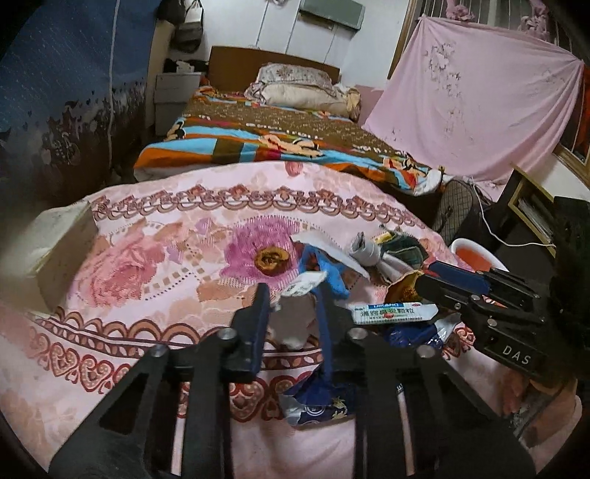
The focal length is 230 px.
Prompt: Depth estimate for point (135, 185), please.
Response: 253 millimetres

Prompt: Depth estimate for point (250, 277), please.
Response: 162 millimetres

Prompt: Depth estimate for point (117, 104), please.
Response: 755 millimetres

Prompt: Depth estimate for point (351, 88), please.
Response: 1891 millimetres

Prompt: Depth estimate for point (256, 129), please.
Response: 910 millimetres

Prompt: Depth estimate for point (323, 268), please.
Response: 147 millimetres

